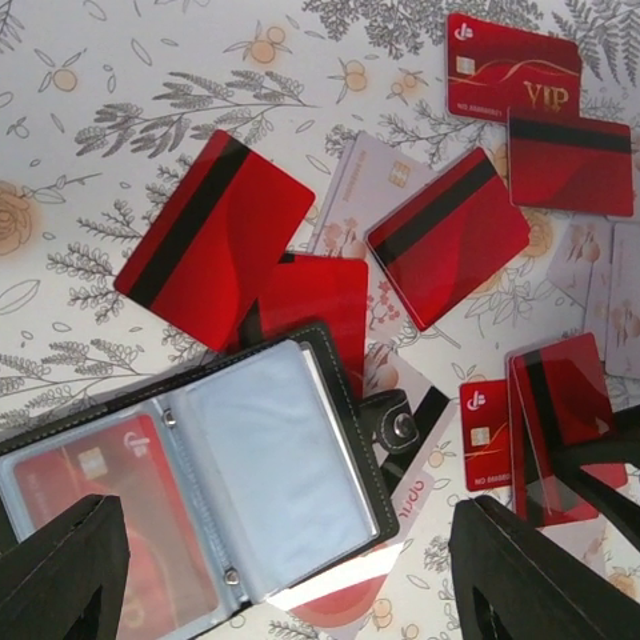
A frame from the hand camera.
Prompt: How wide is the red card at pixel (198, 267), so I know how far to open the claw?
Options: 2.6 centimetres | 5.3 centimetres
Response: 5.3 centimetres

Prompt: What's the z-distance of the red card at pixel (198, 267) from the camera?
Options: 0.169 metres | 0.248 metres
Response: 0.248 metres

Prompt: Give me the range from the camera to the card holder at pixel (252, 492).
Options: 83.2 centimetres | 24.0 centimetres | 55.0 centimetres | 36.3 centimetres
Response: 24.0 centimetres

